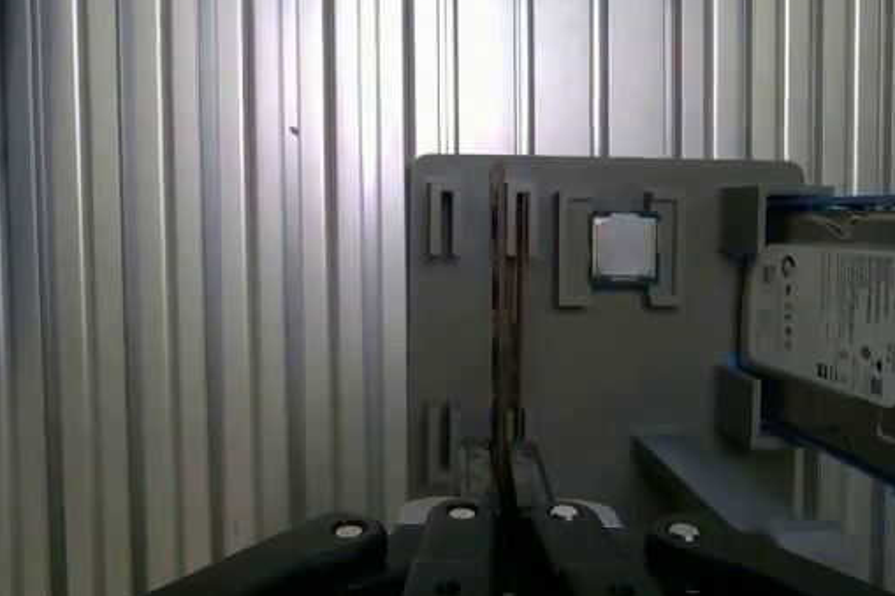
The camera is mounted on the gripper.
To grasp the small square silver processor chip, the gripper must open about 33 mm.
From the viewpoint of this photo, the small square silver processor chip is 342 mm away.
